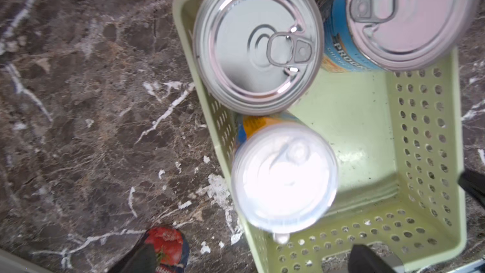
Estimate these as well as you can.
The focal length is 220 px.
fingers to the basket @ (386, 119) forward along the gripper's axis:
19cm
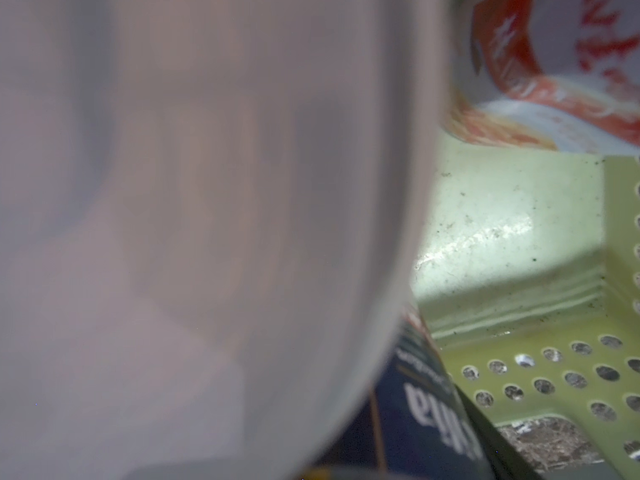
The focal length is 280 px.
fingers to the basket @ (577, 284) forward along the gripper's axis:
7cm
